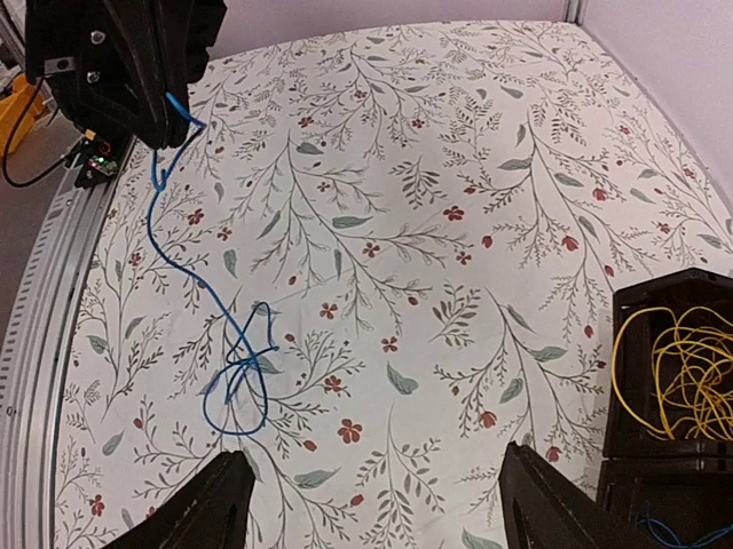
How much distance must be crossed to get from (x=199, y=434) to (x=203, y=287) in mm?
127

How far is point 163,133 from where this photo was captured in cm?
12.2

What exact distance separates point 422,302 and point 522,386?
97 mm

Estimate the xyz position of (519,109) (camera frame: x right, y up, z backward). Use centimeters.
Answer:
(17.2, 18.6, -39.7)

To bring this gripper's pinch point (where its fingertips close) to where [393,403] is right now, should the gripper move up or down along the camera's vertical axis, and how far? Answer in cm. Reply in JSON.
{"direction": "down", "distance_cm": 3.7}

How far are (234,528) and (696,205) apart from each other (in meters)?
0.466

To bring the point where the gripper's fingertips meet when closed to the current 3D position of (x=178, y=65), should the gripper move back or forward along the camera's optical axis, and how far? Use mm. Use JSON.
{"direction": "forward", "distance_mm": 30}

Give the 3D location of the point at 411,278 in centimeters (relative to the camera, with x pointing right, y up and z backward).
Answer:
(3.4, -0.5, -30.3)

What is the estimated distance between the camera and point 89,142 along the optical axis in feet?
1.374

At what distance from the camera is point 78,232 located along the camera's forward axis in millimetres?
379

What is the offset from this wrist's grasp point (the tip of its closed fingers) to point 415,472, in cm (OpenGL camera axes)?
(2.9, -7.9, -13.7)

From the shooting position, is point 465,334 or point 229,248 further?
point 229,248

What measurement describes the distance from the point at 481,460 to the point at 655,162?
1.192 ft

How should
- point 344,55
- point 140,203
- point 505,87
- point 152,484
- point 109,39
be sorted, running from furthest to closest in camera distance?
point 344,55 → point 505,87 → point 140,203 → point 152,484 → point 109,39

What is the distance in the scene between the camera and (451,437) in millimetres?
240

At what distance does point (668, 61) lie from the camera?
0.370 metres

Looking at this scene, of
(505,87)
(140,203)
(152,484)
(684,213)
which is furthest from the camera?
(505,87)

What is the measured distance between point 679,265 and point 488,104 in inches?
10.57

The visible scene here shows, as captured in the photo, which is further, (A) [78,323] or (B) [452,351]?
(A) [78,323]

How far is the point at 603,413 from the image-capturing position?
231 millimetres

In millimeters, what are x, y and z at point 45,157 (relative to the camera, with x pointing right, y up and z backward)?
(-554, 197, -490)

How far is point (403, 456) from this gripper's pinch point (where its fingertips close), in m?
0.161

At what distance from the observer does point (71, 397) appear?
0.909 feet

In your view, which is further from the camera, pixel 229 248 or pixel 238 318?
pixel 229 248

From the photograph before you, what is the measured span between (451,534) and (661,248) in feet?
0.980

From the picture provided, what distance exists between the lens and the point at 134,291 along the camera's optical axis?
32.8 cm

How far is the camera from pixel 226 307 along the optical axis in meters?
0.308
